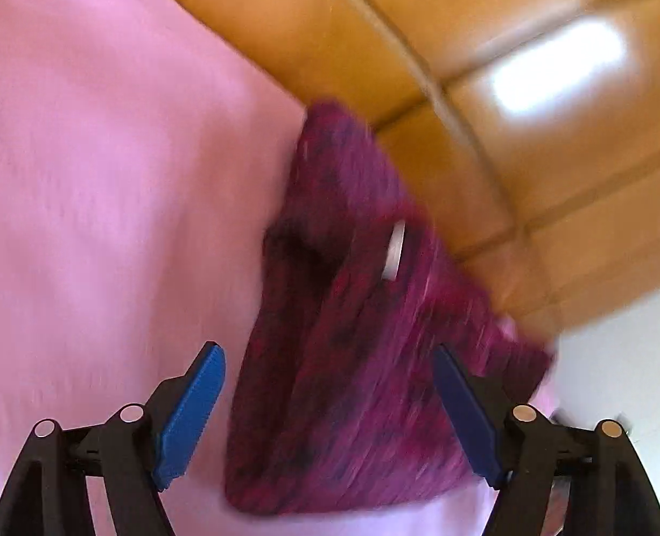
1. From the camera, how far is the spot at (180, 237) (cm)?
approximately 17.8 centimetres
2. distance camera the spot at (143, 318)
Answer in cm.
approximately 14.3 centimetres
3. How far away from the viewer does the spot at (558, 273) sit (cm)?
approximately 79.7 centimetres
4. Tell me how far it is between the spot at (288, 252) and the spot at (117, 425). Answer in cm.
approximately 16.8 centimetres
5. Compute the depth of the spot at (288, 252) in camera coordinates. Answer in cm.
approximately 22.2 centimetres
